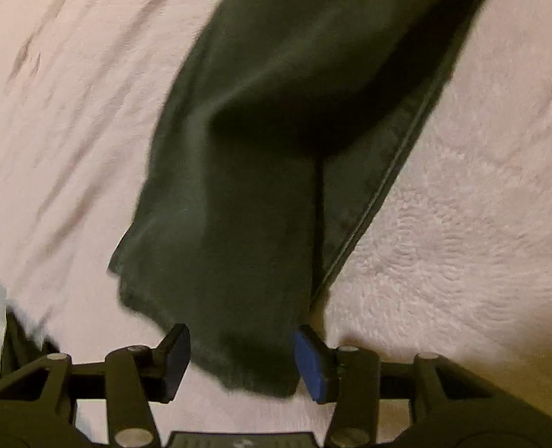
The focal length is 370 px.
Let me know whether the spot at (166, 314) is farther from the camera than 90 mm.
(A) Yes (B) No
(A)
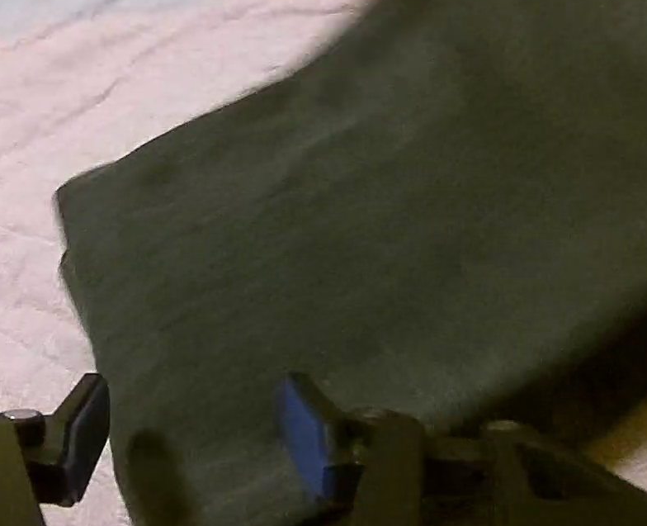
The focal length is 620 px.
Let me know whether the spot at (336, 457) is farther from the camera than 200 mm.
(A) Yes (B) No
(B)
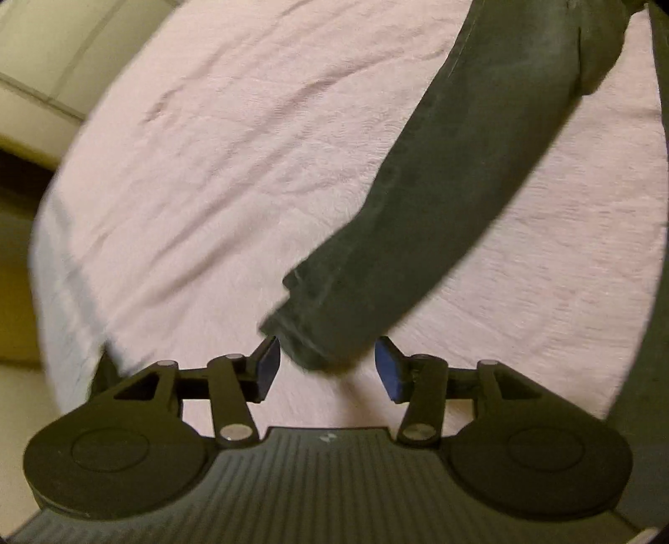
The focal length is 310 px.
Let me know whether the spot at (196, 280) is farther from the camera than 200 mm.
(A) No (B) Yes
(B)
